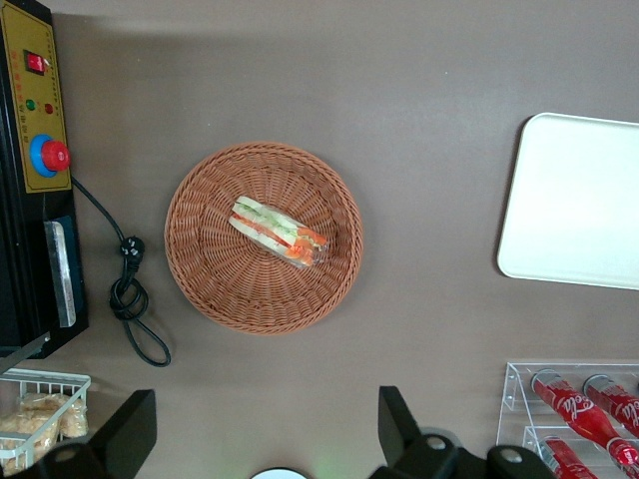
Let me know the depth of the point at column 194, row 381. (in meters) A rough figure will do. Roughly 0.66 m
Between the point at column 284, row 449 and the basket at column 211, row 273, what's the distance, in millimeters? Roughly 345 mm
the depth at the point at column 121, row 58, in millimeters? Roughly 577 mm
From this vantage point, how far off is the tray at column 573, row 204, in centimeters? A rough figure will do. Roughly 63 cm
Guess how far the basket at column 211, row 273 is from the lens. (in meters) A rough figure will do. Roughly 0.61 m
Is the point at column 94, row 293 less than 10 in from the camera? No
